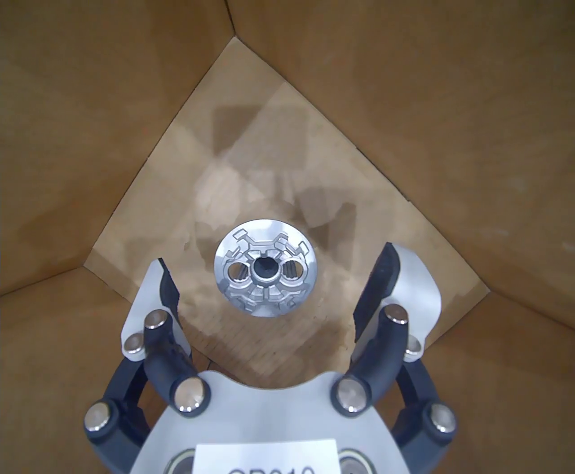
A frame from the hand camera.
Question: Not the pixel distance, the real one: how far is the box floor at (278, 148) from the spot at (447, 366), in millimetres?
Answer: 219

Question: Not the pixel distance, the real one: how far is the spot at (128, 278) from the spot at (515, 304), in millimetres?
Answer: 314

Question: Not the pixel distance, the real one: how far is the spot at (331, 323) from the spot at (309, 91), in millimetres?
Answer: 182

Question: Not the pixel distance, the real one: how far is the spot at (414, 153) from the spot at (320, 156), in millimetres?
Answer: 67

